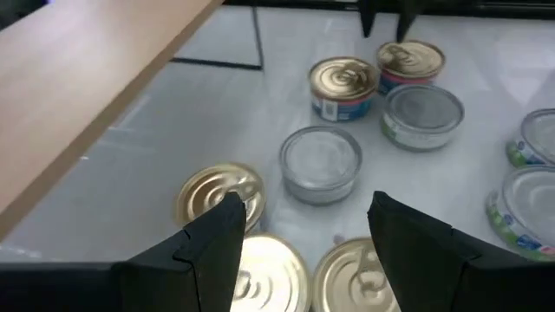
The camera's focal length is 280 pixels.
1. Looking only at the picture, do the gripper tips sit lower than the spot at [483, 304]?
Nope
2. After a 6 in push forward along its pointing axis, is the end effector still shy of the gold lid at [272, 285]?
Nope
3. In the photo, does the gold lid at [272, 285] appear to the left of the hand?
Yep
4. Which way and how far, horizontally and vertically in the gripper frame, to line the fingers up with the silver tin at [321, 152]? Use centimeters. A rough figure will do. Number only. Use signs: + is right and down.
(3, 4)
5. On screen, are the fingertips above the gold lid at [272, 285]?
Yep
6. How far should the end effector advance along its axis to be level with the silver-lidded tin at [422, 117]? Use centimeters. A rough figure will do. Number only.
22
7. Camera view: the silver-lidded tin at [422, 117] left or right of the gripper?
right
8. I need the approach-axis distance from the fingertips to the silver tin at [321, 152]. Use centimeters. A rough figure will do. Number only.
19
